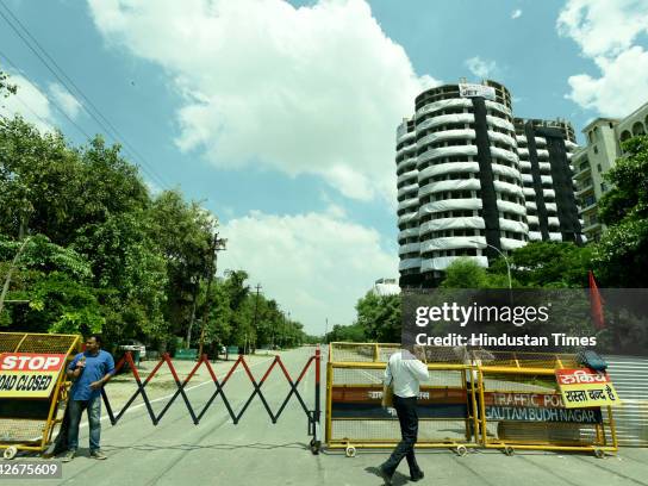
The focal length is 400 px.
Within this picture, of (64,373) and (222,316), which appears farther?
(222,316)

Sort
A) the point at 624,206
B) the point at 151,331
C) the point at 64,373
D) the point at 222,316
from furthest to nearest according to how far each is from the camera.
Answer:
1. the point at 222,316
2. the point at 151,331
3. the point at 624,206
4. the point at 64,373

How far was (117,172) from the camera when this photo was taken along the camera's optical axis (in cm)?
1987

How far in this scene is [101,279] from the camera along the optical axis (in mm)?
17857

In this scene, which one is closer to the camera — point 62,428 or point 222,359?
point 62,428

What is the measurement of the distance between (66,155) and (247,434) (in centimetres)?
1592

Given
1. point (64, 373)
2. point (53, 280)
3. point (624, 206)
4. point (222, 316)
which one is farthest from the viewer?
point (222, 316)

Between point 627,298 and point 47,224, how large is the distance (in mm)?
25318

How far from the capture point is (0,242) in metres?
14.4

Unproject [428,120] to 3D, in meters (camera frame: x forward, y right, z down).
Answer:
(77.46, 20.48, -23.92)

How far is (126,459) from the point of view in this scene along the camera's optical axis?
6.41m

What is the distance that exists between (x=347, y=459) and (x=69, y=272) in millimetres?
13798

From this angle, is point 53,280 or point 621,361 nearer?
point 621,361

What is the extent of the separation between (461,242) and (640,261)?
174 ft

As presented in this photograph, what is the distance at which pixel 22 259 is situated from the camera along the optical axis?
14677mm

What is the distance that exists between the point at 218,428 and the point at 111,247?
1241cm

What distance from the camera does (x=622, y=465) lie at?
6372 mm

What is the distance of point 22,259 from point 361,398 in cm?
1382

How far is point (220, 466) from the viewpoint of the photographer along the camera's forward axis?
6.07m

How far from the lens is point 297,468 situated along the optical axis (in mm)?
6000

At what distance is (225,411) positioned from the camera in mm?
11270

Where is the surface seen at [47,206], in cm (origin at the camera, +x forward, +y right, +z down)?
(1780, -1208, -159)

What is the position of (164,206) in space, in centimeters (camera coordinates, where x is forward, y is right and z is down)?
(3548, -1393, -320)
